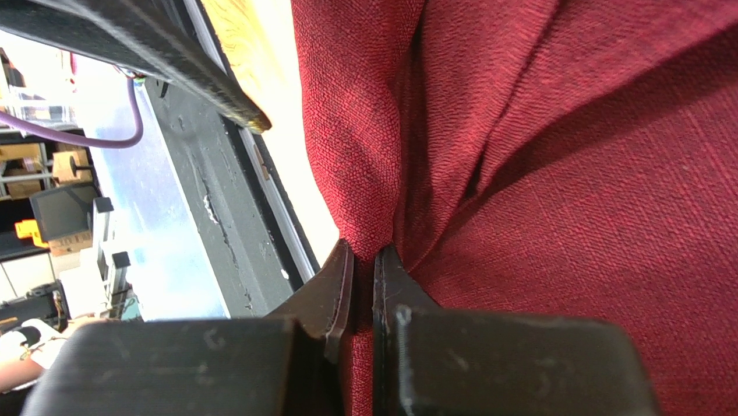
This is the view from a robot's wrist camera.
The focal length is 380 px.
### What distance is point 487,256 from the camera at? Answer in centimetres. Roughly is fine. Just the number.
13

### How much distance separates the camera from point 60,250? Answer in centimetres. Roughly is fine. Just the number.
319

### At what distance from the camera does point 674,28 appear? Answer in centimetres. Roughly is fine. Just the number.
9

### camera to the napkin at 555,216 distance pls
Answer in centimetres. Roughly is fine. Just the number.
11

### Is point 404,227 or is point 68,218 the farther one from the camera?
point 68,218

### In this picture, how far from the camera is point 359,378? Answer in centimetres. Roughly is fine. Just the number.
12

